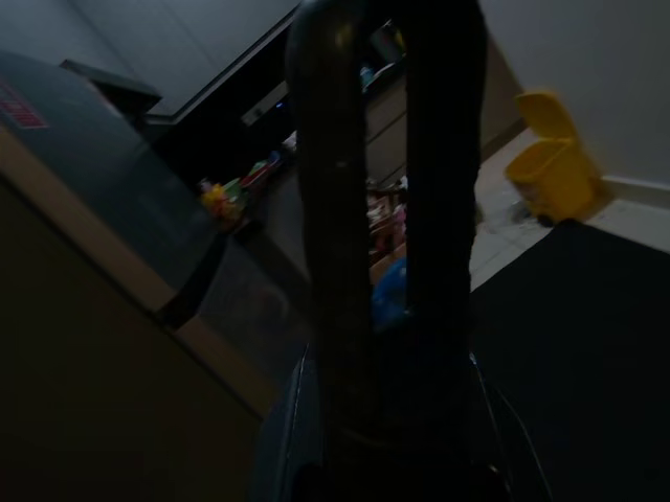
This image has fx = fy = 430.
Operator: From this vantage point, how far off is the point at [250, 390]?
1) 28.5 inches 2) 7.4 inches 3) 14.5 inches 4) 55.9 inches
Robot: 1) 28.5 inches
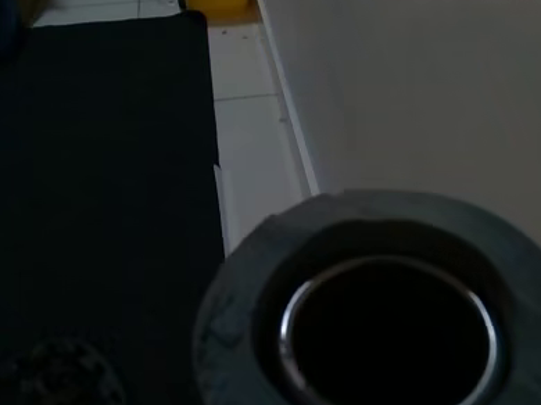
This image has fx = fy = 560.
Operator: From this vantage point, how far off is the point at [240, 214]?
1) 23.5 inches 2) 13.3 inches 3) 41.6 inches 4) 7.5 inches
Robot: 3) 41.6 inches
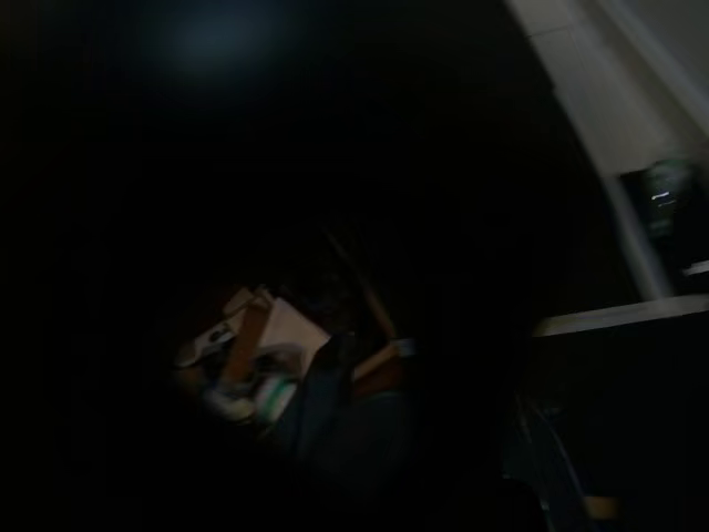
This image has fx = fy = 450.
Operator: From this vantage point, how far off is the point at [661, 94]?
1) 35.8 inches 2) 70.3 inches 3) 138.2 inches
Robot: 1) 35.8 inches
